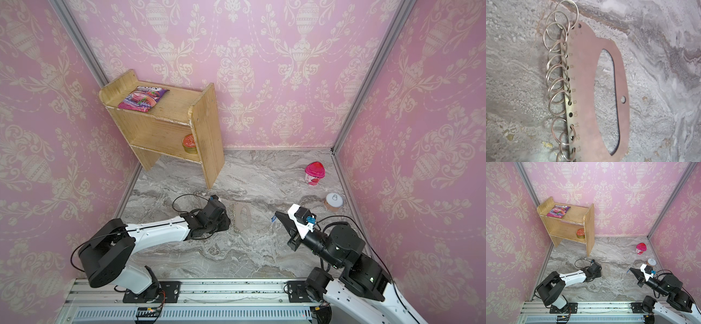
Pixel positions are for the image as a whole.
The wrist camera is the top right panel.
measured depth of the spot at pixel (x=526, y=140) (millimetres): 109
measured depth of the spot at pixel (x=562, y=154) (millimetres): 128
measured depth of the spot at pixel (x=502, y=2) (millimetres): 106
measured depth of the spot at pixel (x=595, y=27) (millimetres): 163
measured depth of the spot at pixel (x=491, y=37) (millimetres): 99
measured depth of the spot at pixel (x=680, y=4) (millimetres): 266
